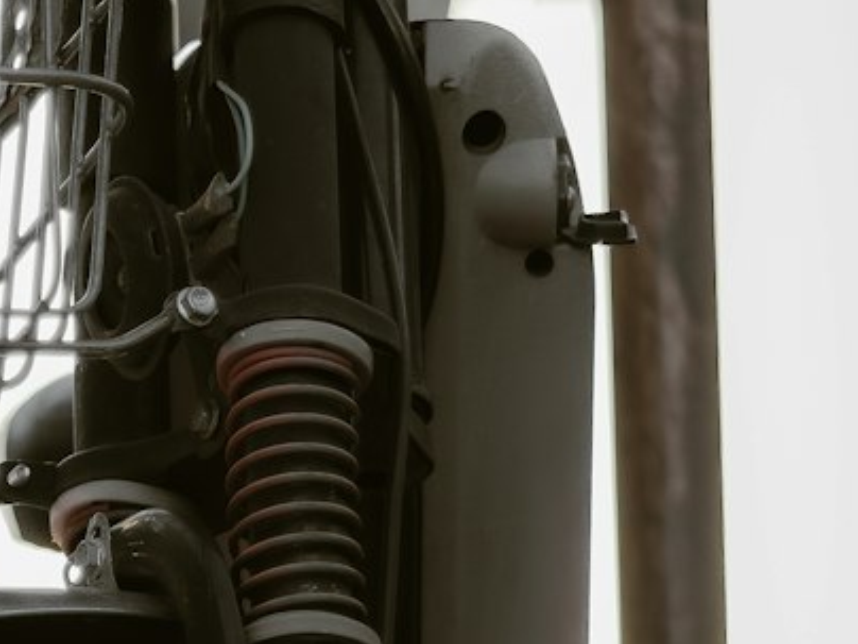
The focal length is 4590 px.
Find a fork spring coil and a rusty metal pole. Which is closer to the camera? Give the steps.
Fork spring coil: at (296, 483), depth ≈ 138.7 cm
Rusty metal pole: at (663, 604), depth ≈ 188.0 cm
Compare the depths: 138.7 < 188.0
Closer: fork spring coil
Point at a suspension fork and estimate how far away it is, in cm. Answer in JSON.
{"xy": [315, 555], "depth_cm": 138.3}
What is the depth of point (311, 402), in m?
1.397
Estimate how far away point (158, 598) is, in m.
1.410
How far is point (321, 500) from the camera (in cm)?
138.9
